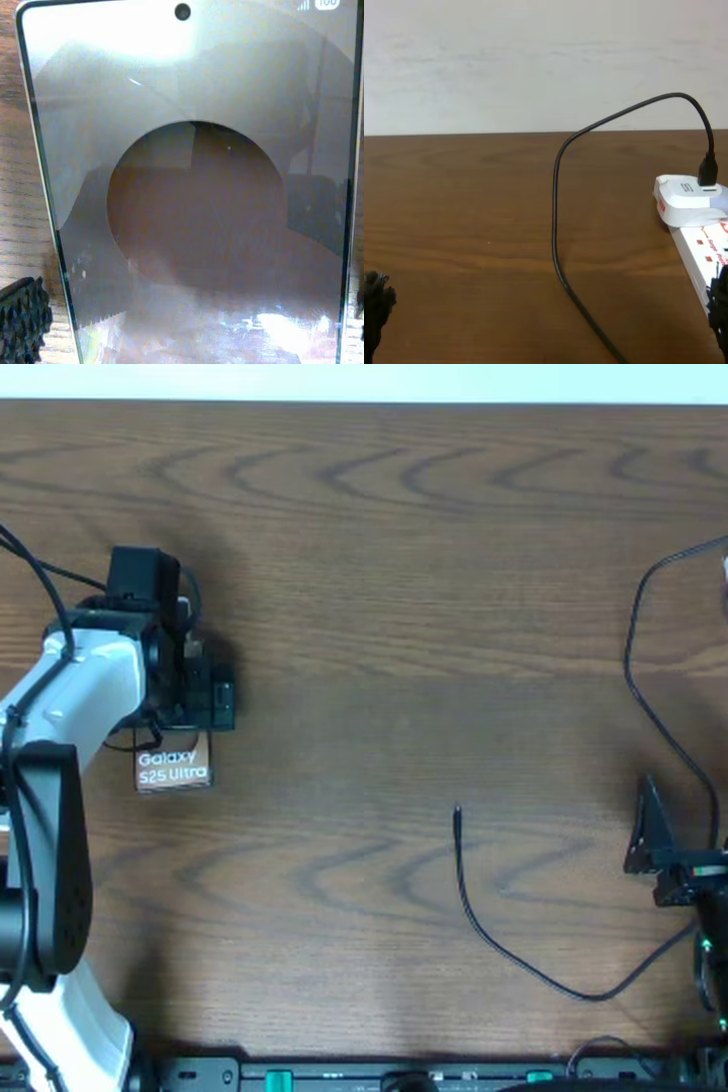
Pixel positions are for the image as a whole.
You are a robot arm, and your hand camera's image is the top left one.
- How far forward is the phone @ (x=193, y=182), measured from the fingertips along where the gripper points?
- Approximately 1.0 cm
